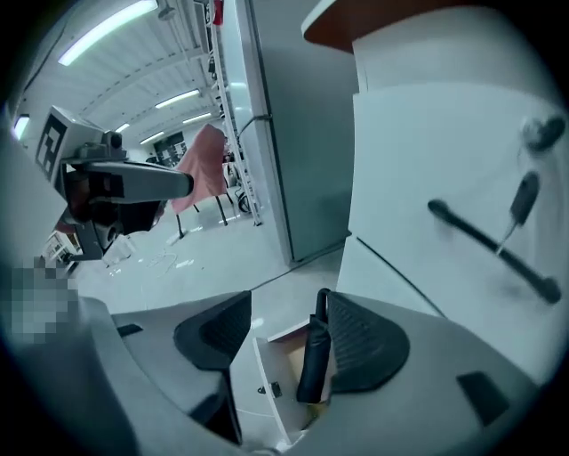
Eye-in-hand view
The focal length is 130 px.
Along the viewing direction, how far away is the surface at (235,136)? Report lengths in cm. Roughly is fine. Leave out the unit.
76
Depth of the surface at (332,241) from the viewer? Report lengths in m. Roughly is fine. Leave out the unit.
0.78
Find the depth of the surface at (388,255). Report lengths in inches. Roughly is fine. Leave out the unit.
5
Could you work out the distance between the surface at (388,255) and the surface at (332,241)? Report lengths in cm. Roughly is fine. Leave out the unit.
66
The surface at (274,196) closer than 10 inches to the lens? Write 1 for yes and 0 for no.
0
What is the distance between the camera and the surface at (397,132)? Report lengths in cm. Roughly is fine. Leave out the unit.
9
